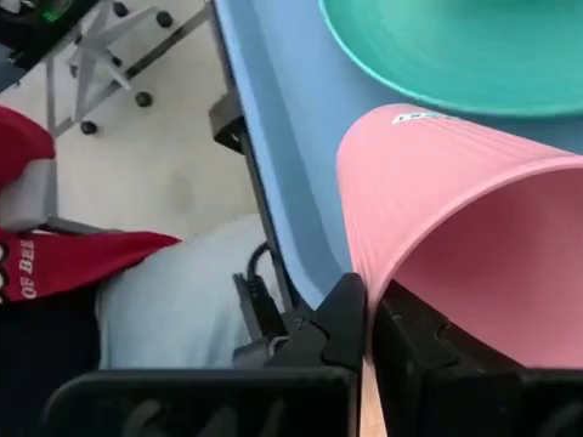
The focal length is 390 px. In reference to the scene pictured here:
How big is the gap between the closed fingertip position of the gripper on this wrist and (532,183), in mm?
67

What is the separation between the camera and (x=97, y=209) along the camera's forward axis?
1.818 meters

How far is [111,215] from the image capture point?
1752 millimetres

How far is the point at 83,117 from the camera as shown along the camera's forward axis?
6.565 ft

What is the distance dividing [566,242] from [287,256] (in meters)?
0.135

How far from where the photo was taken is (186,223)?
1.477 metres

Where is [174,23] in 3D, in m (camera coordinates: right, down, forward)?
(-0.504, -0.846, 1.739)

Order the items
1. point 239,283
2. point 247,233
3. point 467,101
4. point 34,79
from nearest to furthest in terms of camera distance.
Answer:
point 467,101 → point 239,283 → point 247,233 → point 34,79

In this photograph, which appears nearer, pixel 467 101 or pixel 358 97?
pixel 467 101

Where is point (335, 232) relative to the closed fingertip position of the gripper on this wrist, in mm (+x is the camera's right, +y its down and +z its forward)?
(7, -11, 118)

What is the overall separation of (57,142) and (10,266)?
1888mm

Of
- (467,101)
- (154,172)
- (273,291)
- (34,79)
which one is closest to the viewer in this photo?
(467,101)

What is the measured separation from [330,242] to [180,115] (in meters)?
1.526

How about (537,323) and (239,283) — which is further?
(239,283)

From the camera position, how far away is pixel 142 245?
0.623 meters

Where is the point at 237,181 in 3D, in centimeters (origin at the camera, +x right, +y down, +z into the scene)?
(-18.2, -12.7, 137.0)

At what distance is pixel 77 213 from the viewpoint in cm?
190.4

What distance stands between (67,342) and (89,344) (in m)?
0.029

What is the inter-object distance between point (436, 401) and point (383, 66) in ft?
0.599

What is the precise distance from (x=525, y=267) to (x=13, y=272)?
0.566 metres

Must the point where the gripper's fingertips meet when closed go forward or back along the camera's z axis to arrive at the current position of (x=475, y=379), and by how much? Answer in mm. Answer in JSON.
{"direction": "back", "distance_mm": 67}

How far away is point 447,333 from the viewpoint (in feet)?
0.216

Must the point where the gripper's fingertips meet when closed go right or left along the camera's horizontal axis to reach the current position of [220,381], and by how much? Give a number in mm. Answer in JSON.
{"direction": "left", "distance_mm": 26}

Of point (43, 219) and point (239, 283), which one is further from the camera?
point (43, 219)

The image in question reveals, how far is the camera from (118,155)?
5.927 ft

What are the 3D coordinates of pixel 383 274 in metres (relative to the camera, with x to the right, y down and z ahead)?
(0.020, 0.012, 0.083)

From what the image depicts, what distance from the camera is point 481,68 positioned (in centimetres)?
18.5
